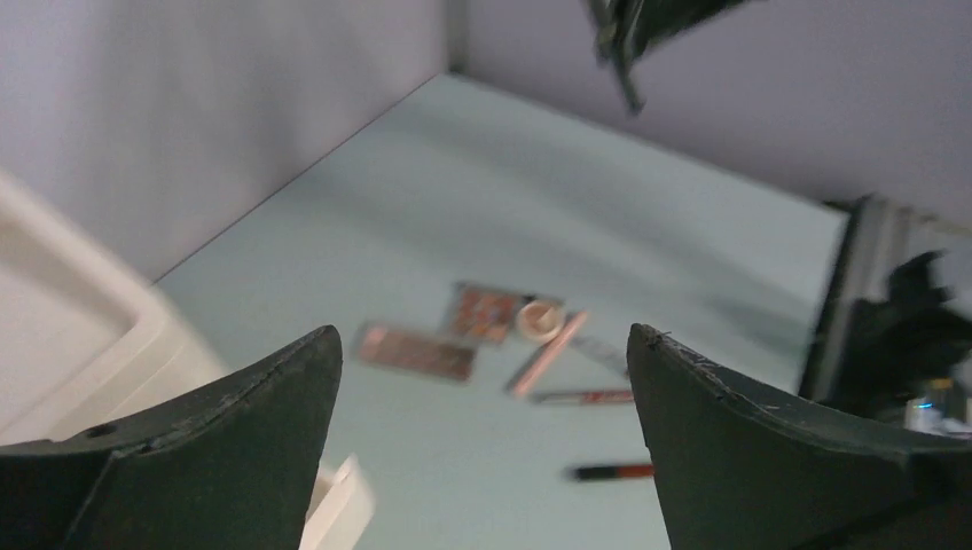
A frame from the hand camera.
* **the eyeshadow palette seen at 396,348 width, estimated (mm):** 42
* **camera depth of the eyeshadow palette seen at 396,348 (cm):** 55
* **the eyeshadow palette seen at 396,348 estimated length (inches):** 5
